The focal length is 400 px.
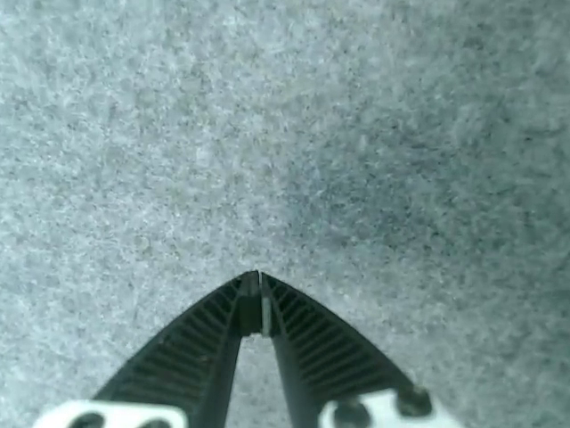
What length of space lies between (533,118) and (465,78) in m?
0.026

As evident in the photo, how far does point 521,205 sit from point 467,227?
19 millimetres

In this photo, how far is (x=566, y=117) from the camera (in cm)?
13.0

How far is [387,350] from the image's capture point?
155mm

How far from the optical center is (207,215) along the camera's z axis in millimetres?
146

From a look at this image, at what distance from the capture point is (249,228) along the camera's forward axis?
0.480 ft

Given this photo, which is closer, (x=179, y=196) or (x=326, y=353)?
(x=326, y=353)

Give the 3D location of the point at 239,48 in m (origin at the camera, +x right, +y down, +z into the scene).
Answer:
(-0.014, -0.054, 0.131)

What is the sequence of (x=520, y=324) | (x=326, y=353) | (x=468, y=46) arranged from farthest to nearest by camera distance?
(x=520, y=324), (x=468, y=46), (x=326, y=353)

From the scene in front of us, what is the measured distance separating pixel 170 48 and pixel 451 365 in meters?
0.153

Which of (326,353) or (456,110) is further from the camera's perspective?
(456,110)

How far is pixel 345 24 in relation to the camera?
12.7cm

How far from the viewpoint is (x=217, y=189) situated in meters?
0.143

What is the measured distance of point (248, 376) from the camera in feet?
0.529

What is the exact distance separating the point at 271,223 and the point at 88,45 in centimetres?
8.5

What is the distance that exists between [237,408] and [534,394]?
117 millimetres

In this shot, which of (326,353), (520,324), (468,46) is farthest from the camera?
(520,324)

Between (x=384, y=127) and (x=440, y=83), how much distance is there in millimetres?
22

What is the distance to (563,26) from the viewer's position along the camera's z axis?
0.124m

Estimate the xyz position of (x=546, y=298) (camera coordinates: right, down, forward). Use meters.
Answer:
(0.095, 0.030, 0.146)

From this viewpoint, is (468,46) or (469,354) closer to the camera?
(468,46)

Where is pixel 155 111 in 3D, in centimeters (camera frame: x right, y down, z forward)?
(-4.4, -3.5, 13.8)

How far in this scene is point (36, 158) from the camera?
145mm
